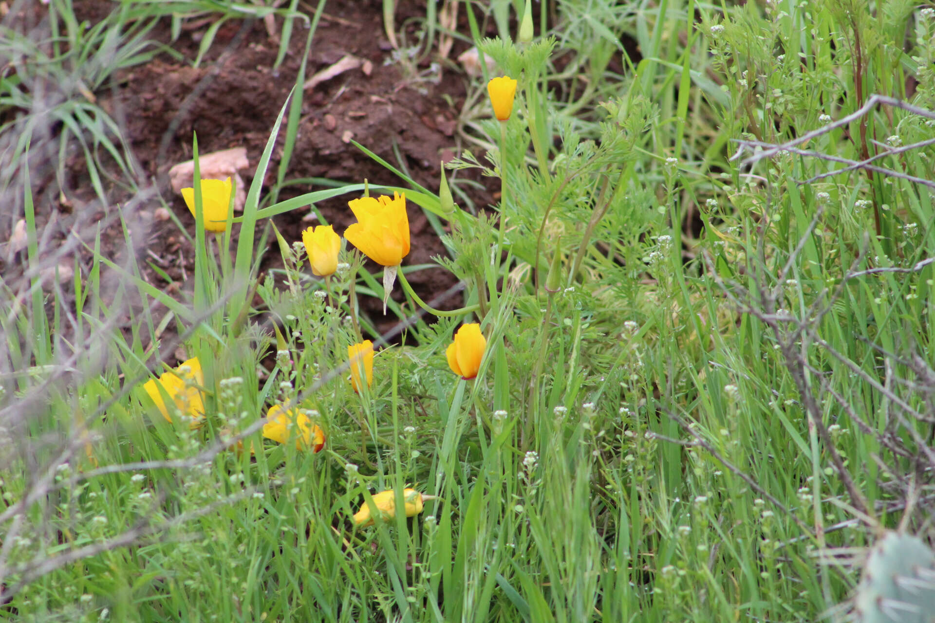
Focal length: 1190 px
Estimate the distance that separates the rock at <214, 172> and the green stem at <501, 213>. In meters, please. Digits only. -> 0.36
Would you say the yellow poppy flower at <180, 392> is behind the rock at <214, 172>, depth-wise, from the camera's view? (yes/no) -> No.
If you stretched a string from the closed flower bud at <390, 506> straight to the curved stem at <426, 305>, how long would it be? In meters, please. Digits only. -> 0.14
What's the range from the camera to the closed flower bud at <390, 506>? In meters, please. Digits only. -> 0.68
quick check: the green stem at <501, 213> or the point at <150, 91> closer to cam? -> green stem at <501, 213>
In the actual world, the point at <667, 374> is how far from the yellow poppy flower at <180, 392>? In meters, please. Digits only. -> 0.30
How distant is the point at <448, 25> from the point at <580, 72>? In meters, please. Digits only. -> 0.14
